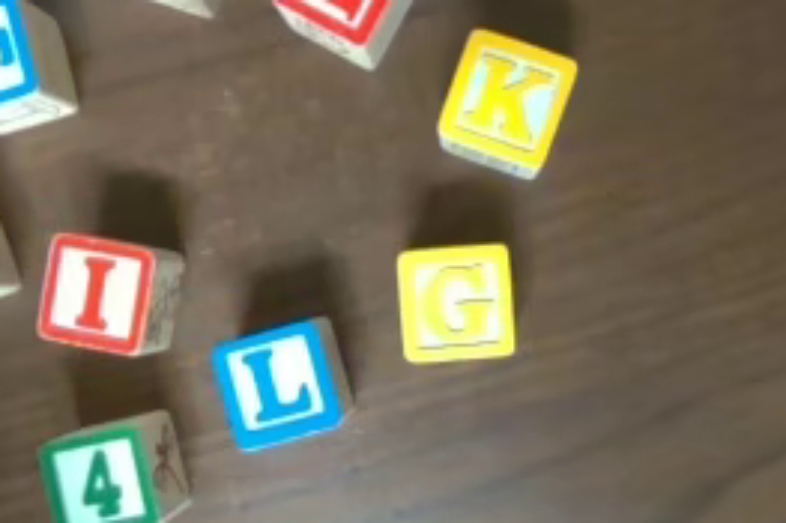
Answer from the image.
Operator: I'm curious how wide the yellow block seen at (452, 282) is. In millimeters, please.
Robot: 30 millimeters
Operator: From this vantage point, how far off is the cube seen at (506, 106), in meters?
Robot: 0.260 meters
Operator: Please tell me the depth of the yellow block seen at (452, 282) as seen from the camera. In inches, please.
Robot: 10.4 inches
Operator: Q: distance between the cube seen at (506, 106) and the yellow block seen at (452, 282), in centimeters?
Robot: 4.9 centimeters
